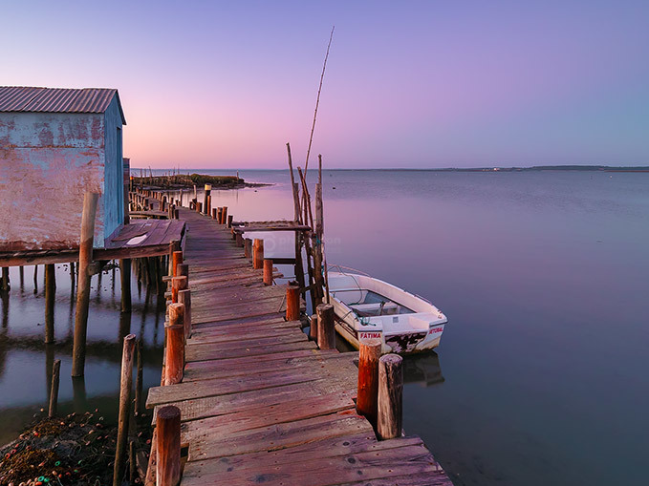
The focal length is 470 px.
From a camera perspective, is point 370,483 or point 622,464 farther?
point 622,464

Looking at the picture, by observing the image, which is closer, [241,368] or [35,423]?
[241,368]

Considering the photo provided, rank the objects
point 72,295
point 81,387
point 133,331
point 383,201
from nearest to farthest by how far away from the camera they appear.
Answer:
1. point 81,387
2. point 133,331
3. point 72,295
4. point 383,201

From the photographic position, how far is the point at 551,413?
11120mm

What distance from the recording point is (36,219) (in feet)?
38.2

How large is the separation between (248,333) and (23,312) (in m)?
12.4

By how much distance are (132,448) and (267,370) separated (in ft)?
9.30

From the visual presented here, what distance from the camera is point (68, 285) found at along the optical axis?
20.1 metres

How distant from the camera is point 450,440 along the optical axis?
9.80m

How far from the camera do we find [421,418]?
10634 millimetres

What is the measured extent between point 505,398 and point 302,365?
7.34m

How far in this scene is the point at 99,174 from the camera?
1186 centimetres

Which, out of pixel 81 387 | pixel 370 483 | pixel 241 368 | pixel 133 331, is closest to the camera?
pixel 370 483

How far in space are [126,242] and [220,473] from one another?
10.0 m

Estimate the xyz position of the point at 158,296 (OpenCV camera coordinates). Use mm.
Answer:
(-6129, 1977, 16970)

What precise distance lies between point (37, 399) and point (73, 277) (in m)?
9.03

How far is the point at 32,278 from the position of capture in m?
22.4

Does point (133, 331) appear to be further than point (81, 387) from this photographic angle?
Yes

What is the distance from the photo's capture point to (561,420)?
35.6ft

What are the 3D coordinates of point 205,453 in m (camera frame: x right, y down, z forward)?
(-1.17, 2.04, 4.50)

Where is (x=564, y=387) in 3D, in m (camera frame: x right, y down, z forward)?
(6.08, 3.70, 12.46)

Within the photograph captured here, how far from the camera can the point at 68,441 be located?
24.5ft

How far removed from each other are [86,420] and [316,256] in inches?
297
